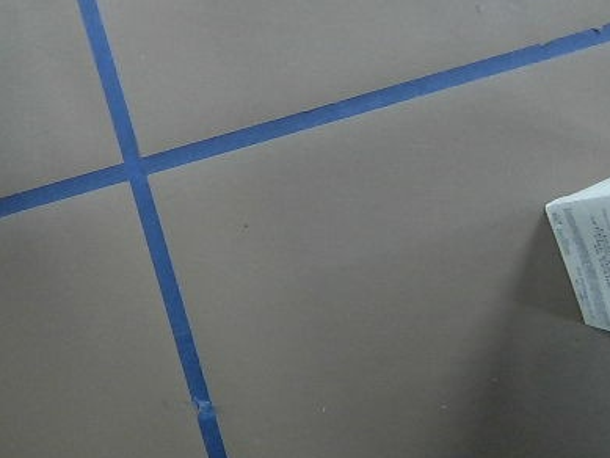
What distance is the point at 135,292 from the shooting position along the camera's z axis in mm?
394

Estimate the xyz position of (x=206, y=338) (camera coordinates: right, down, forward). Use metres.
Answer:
(-0.053, 0.058, 0.394)

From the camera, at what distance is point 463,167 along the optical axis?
395 mm

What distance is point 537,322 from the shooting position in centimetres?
39.3

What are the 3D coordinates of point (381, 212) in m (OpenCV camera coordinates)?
(0.042, -0.009, 0.395)

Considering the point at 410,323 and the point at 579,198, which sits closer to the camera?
the point at 579,198

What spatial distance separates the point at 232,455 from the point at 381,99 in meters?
0.208

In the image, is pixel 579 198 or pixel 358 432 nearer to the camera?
pixel 579 198

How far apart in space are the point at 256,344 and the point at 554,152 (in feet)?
0.631

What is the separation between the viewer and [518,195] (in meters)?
0.394

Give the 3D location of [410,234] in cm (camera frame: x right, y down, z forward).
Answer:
(5.7, 0.3, 39.4)

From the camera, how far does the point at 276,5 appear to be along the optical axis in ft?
1.298

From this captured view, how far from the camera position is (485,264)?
394 mm

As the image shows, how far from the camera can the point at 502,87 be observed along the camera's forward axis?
1.297 ft

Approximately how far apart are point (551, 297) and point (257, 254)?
161 millimetres

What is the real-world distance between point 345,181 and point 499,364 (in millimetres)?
130

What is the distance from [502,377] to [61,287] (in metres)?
0.242

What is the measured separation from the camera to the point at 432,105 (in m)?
0.395

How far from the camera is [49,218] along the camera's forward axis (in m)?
0.395

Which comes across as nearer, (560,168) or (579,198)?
(579,198)

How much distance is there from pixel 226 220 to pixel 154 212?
1.53 inches
